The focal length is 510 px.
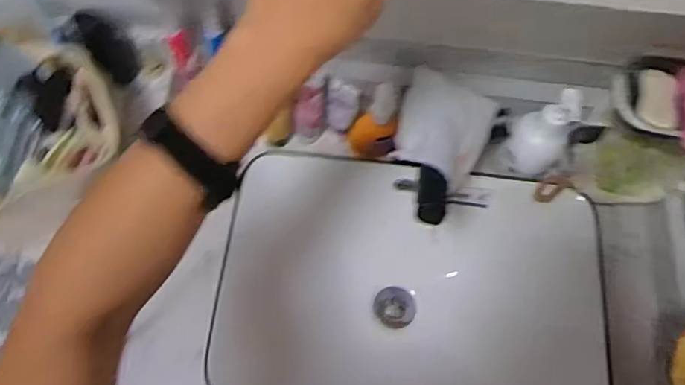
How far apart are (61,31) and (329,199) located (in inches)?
14.65

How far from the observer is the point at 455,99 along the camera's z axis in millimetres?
552

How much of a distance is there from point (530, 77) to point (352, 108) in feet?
0.694

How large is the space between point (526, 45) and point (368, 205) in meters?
0.262

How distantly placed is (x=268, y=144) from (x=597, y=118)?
1.392ft

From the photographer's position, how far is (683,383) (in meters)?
0.511

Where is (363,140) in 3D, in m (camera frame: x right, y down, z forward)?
(0.027, -0.070, 0.696)

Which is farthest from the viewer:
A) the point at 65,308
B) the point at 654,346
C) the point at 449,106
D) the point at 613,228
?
the point at 613,228

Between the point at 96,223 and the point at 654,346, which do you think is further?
the point at 654,346

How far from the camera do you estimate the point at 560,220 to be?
662 millimetres

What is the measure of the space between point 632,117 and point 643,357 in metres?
0.290

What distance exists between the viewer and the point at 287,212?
631mm

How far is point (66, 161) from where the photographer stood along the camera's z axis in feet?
1.713

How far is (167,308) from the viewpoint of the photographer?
598 millimetres

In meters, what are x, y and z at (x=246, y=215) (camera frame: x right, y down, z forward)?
(-0.118, 0.028, 0.610)

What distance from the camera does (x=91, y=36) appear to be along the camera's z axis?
586 mm

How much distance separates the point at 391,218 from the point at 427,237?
5.6 cm

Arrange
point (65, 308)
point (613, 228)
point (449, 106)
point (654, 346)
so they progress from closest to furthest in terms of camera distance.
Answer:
point (65, 308), point (449, 106), point (654, 346), point (613, 228)

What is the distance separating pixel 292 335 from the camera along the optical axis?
0.615 meters

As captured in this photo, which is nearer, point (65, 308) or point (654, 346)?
point (65, 308)

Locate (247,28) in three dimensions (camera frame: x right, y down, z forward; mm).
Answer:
(-54, -92, 290)

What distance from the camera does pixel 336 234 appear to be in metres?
0.663
